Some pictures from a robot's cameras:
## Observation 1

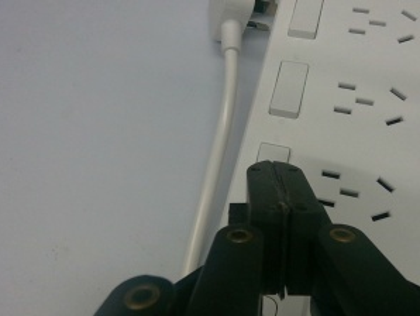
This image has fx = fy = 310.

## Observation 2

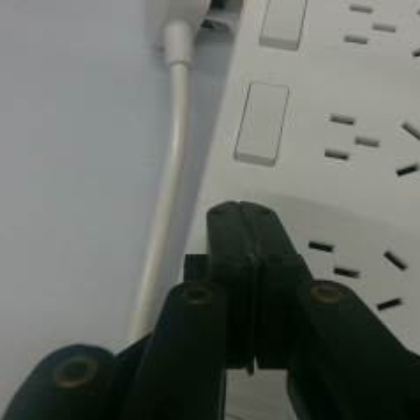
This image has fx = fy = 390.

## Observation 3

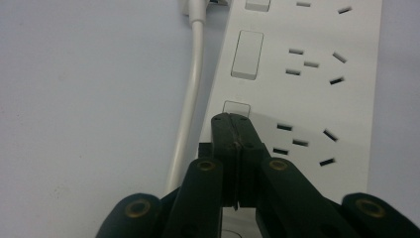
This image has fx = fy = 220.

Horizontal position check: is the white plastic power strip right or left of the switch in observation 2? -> right
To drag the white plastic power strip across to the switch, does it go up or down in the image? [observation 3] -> up
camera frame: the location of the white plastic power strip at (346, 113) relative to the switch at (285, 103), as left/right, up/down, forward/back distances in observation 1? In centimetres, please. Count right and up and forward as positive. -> [2.7, -0.5, -0.3]
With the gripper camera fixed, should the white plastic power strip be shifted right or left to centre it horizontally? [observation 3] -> left
